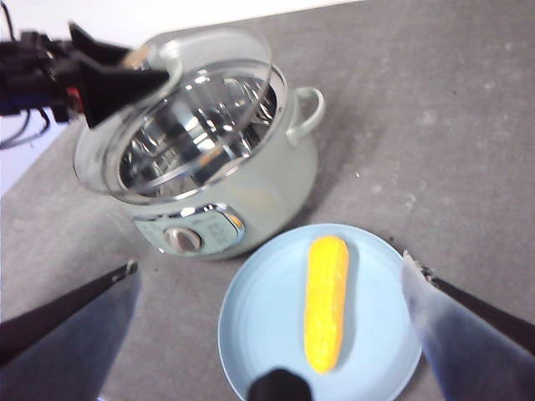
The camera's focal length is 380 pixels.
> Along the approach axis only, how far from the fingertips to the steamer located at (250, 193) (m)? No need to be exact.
0.24
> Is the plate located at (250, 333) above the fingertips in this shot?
no
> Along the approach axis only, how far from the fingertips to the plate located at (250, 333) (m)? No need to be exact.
0.19
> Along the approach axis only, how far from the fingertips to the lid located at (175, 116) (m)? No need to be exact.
0.40
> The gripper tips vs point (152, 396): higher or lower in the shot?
higher
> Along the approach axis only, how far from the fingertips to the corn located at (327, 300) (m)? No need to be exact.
0.17
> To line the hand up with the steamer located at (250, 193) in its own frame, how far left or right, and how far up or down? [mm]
left: 24 / down: 60
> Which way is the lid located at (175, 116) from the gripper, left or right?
left
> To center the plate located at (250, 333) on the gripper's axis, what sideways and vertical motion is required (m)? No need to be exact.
left: 0.02 / down: 0.20
